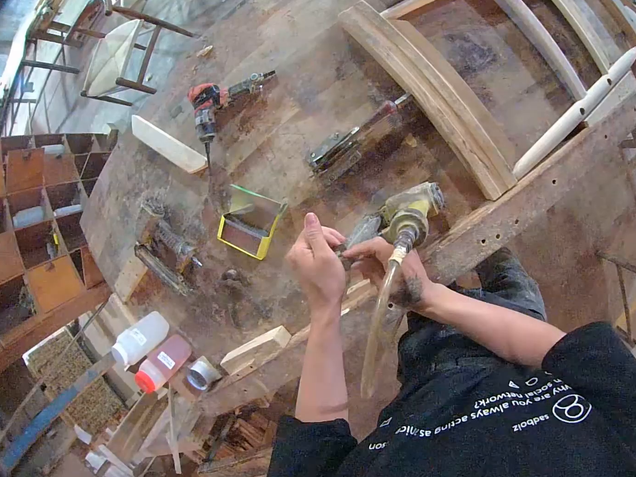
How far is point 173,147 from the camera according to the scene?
612 millimetres

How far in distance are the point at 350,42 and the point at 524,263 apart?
142.5cm

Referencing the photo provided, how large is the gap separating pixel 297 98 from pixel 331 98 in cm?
7.3

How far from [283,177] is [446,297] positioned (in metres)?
0.393

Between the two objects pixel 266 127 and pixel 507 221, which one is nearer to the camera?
pixel 507 221

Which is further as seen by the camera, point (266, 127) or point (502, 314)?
point (266, 127)

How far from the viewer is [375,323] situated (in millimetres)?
268

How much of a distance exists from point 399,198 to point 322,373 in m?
0.326

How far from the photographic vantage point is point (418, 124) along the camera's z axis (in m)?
0.500

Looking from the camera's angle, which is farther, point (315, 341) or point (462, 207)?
point (462, 207)

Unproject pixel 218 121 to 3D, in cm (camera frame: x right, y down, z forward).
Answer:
(-23.8, -26.4, 58.6)

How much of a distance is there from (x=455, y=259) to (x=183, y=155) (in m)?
0.635

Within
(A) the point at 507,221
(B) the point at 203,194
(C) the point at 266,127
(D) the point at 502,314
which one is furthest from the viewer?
(B) the point at 203,194

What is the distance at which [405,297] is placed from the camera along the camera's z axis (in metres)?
0.359

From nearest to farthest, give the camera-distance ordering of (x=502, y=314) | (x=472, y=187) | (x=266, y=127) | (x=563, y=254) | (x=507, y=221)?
(x=502, y=314)
(x=507, y=221)
(x=472, y=187)
(x=266, y=127)
(x=563, y=254)

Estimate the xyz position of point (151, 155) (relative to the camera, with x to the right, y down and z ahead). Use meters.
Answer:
(-0.469, -0.223, 0.658)

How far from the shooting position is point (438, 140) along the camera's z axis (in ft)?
1.642

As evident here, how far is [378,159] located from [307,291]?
11.99 inches

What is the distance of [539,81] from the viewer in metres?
0.416

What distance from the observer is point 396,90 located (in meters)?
0.498

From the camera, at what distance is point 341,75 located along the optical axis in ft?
1.686

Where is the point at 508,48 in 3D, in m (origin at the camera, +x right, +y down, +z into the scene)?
(0.398, -0.439, 0.417)

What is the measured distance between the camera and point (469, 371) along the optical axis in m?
0.312
